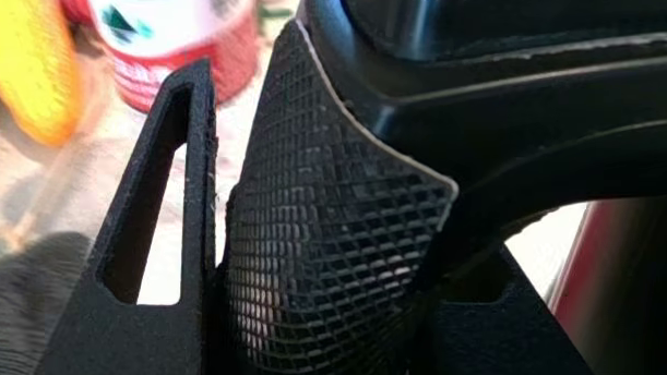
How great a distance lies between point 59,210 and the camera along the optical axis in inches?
12.99

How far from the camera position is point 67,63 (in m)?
0.365

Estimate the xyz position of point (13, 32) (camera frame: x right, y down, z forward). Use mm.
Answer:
(-176, -85, 367)

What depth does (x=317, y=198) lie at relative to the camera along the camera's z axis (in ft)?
0.208

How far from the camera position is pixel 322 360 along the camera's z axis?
0.242ft

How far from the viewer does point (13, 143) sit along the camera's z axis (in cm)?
36.7

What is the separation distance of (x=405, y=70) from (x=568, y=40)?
13 millimetres

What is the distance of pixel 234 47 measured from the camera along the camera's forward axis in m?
0.277

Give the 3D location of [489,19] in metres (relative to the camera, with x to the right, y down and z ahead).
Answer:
(0.012, -0.013, 0.057)

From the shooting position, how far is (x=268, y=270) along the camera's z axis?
71 millimetres

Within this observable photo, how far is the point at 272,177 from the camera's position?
0.070 metres

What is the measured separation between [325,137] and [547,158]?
18 millimetres

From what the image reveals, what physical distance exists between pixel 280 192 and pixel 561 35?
28 millimetres

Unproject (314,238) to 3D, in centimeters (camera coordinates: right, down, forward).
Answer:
(-0.2, 0.4, 6.5)

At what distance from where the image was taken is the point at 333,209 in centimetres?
6.3
